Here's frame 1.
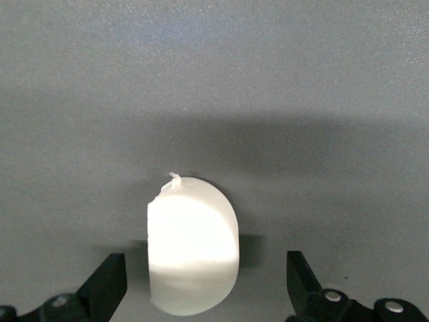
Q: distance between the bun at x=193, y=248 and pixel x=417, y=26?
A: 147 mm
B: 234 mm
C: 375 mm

A

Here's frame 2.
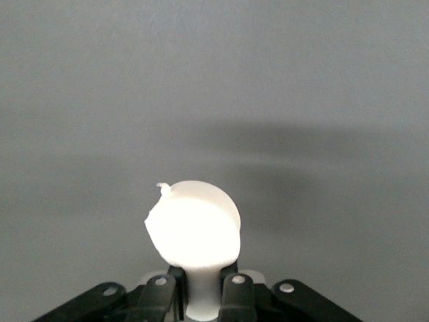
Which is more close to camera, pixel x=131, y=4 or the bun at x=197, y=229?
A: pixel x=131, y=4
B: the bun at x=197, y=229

B

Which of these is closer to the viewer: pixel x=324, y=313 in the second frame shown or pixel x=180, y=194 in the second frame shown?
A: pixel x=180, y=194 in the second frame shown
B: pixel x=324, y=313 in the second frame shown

B

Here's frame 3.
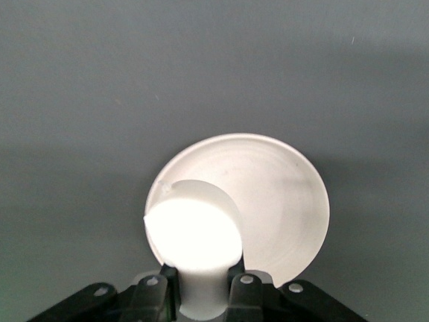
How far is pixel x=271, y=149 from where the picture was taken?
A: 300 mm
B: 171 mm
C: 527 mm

A

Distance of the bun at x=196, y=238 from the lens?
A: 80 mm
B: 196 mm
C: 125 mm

C

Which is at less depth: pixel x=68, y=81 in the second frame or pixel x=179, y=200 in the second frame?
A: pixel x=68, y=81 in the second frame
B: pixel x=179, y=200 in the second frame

B

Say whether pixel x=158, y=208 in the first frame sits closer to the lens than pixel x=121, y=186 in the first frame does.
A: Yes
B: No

A

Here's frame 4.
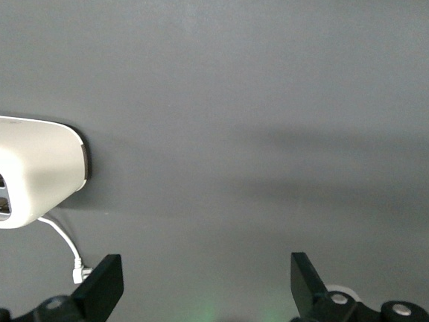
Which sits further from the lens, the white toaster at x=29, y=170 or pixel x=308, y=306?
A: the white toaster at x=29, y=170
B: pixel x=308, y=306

A

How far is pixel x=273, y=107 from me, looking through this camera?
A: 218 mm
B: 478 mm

B

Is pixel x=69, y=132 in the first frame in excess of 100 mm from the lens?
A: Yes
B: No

A

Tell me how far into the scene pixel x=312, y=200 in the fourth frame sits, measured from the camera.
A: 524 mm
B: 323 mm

A

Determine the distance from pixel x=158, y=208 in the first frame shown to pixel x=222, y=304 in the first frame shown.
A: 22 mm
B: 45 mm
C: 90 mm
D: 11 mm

C

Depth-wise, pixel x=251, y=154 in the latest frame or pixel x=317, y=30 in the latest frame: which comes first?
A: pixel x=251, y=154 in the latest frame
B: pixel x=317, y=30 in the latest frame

B

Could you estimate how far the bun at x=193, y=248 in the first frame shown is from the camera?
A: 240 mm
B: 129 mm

B

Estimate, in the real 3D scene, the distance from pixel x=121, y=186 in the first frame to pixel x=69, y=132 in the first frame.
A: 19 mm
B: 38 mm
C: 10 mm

B

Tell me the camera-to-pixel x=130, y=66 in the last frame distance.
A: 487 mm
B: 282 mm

A

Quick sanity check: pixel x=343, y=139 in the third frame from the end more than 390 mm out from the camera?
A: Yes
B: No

B

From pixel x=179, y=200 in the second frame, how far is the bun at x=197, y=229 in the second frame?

14 mm

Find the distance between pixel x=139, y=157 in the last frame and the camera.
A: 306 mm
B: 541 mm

B

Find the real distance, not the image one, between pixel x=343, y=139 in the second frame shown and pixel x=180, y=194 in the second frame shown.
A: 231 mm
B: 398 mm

A

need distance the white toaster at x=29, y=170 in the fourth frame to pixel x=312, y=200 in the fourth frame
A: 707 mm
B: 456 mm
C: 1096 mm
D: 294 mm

B

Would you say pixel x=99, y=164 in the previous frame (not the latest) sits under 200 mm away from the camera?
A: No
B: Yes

A

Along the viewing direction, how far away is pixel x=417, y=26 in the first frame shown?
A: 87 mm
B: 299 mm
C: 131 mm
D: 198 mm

C

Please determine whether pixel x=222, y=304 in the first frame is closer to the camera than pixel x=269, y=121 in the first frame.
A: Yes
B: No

B

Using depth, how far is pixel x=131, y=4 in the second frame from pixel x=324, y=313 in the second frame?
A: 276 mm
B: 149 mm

A

